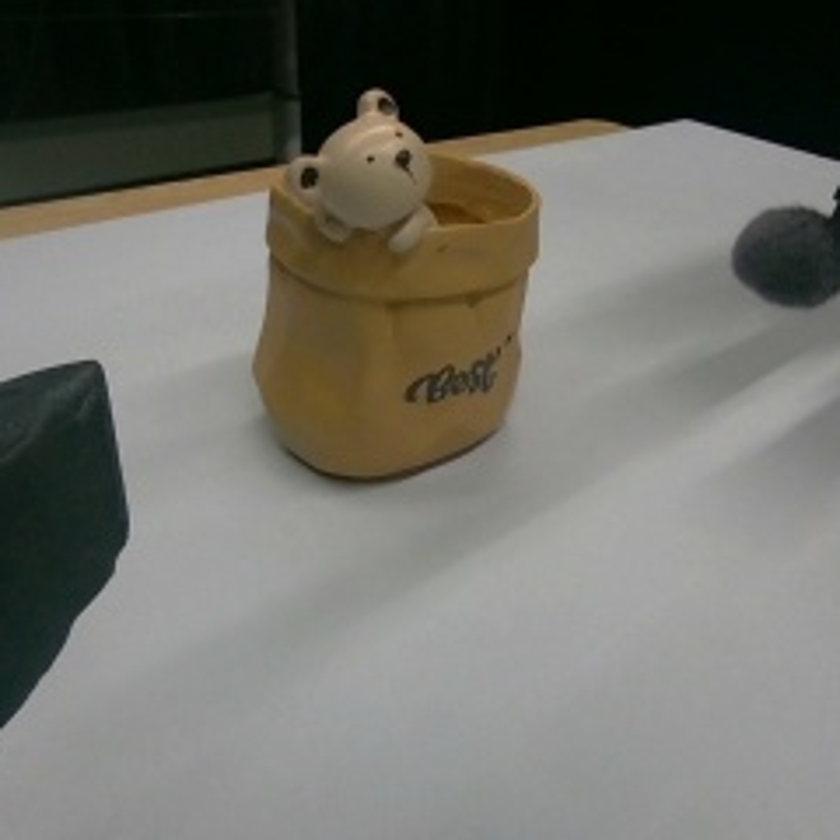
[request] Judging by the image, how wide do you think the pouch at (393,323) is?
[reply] Roughly 2.8 inches
